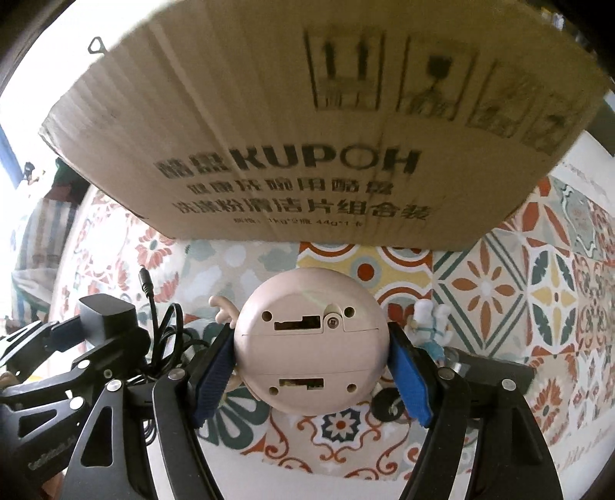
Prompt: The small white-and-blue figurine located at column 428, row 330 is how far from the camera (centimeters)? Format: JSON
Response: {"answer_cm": 11.5}

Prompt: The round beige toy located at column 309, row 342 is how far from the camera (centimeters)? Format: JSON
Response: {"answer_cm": 9.3}

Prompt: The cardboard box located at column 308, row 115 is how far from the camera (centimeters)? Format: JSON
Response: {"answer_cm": 5.8}

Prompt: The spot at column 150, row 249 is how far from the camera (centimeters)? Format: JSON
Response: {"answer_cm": 18.1}

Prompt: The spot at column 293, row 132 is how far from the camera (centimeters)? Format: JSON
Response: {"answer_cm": 6.4}

